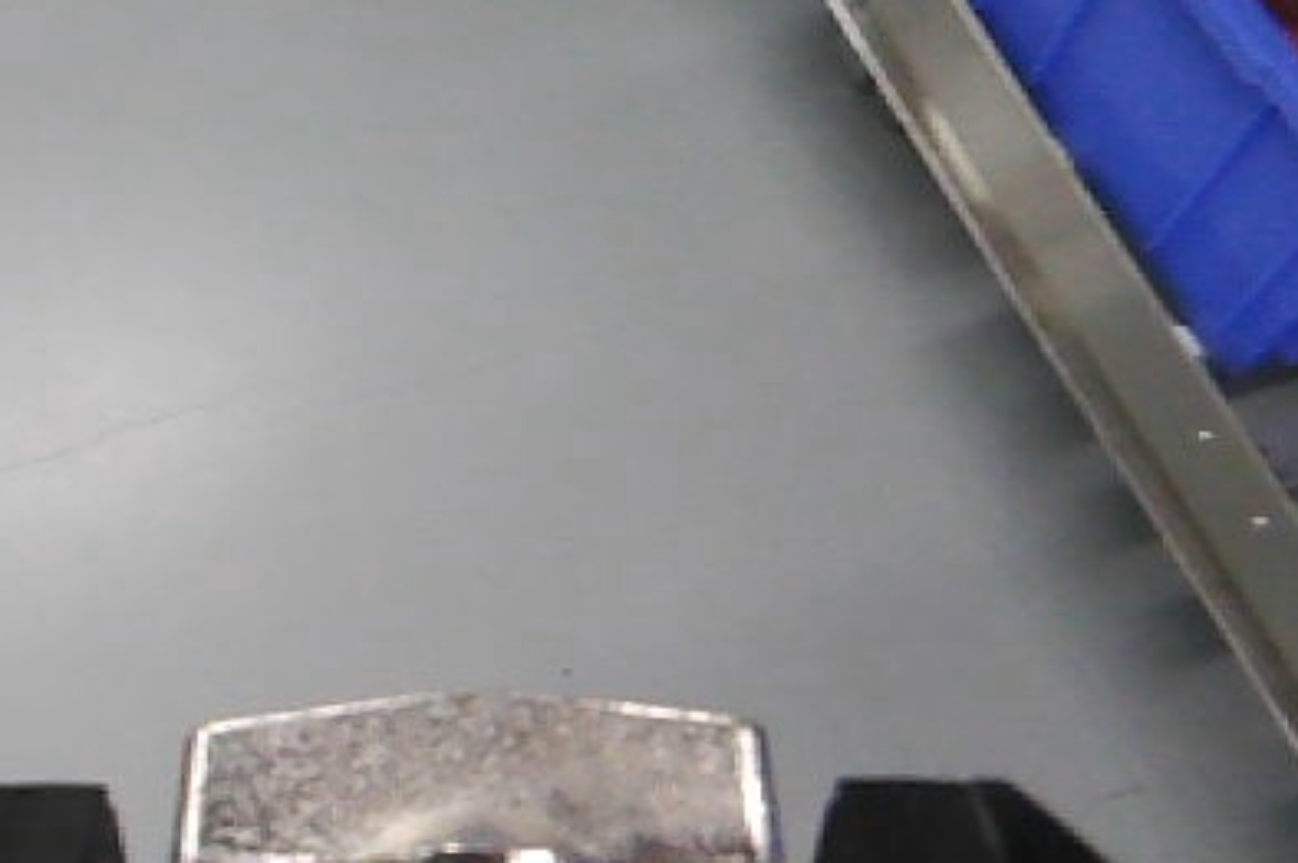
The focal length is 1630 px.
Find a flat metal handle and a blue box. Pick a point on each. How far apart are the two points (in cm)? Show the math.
Flat metal handle: at (476, 782), depth ≈ 13.7 cm
Blue box: at (1260, 34), depth ≈ 112.7 cm
Offset across the image ≈ 63.0 cm
Depth offset = 112.7 - 13.7 = 99.0 cm
Distance = √(offset across the image² + depth offset²) = √(63.0² + 99.0²) = 117.3 cm
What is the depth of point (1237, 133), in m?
1.17
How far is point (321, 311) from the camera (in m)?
1.37
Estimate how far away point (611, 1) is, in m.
1.55
